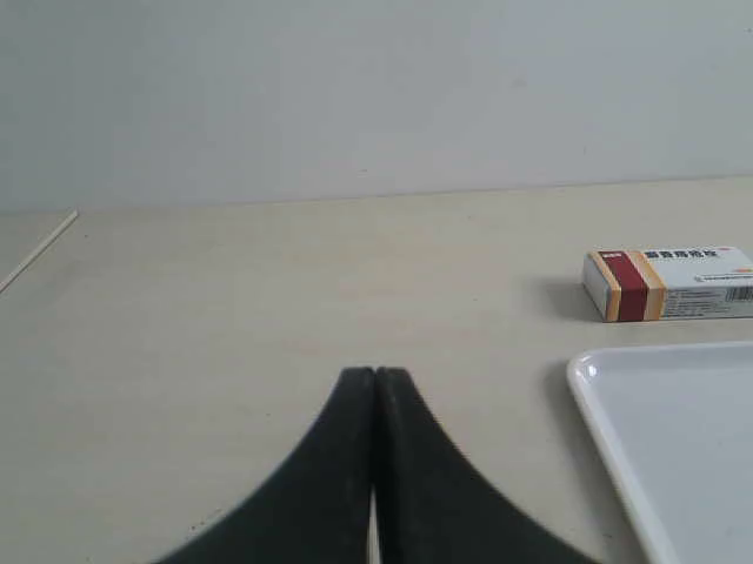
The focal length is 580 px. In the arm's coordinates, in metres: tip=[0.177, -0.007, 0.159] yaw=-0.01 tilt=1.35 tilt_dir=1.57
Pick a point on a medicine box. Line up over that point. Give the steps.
Medicine box: pixel (671, 283)
Going straight down, the gripper lands: below the picture
Gap right in the picture ~ 0.208 m
Gap up in the picture ~ 0.271 m
Picture right, in the arm's axes = (cos(yaw), sin(yaw)) = (cos(-0.01), sin(-0.01)) = (1.000, -0.010)
Picture up, in the arm's axes = (-sin(yaw), cos(yaw)) = (0.010, 1.000)
Move = gap right * picture right + gap up * picture up = 0.208 * (1.000, -0.010) + 0.271 * (0.010, 1.000) = (0.211, 0.269) m
Goal = tip + move = (0.177, -0.007) + (0.211, 0.269) = (0.388, 0.262) m
Length of the move = sqrt(0.211**2 + 0.269**2) = 0.342 m
Lined up already (within 0.02 m)? 0.342 >= 0.02, so no
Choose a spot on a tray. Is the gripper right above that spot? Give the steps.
Tray: pixel (612, 436)
Going straight down, the gripper lands: below the picture
Gap right in the picture ~ 0.127 m
Gap up in the picture ~ 0.151 m
Picture right, in the arm's axes = (cos(yaw), sin(yaw)) = (cos(-0.01), sin(-0.01)) = (1.000, -0.010)
Picture up, in the arm's axes = (-sin(yaw), cos(yaw)) = (0.010, 1.000)
Move = gap right * picture right + gap up * picture up = 0.127 * (1.000, -0.010) + 0.151 * (0.010, 1.000) = (0.129, 0.150) m
Goal = tip + move = (0.177, -0.007) + (0.129, 0.150) = (0.306, 0.143) m
Length of the move = sqrt(0.129**2 + 0.150**2) = 0.198 m
Lined up (within 0.02 m)? 0.198 >= 0.02, so no
